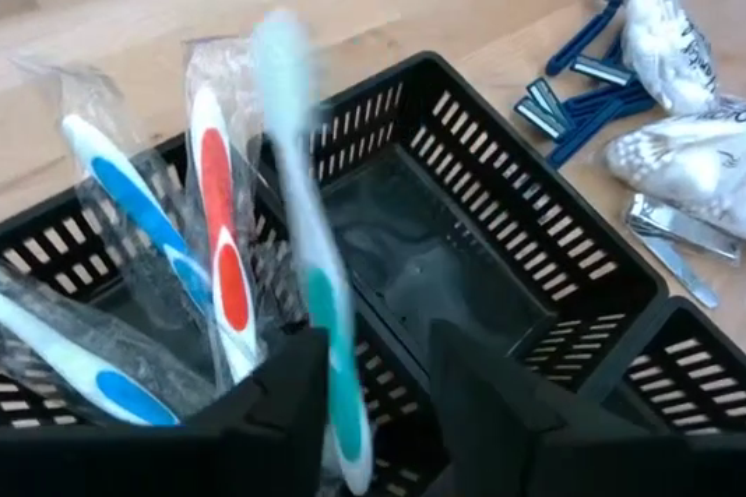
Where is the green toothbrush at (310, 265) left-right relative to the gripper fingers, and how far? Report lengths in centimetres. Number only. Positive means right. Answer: -1.8
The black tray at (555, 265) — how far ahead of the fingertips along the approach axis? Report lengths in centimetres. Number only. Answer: 10.9
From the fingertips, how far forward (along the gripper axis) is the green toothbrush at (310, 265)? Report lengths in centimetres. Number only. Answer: 4.8
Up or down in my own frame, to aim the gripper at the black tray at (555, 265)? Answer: down
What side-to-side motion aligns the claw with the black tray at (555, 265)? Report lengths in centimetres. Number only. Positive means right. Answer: +9.7
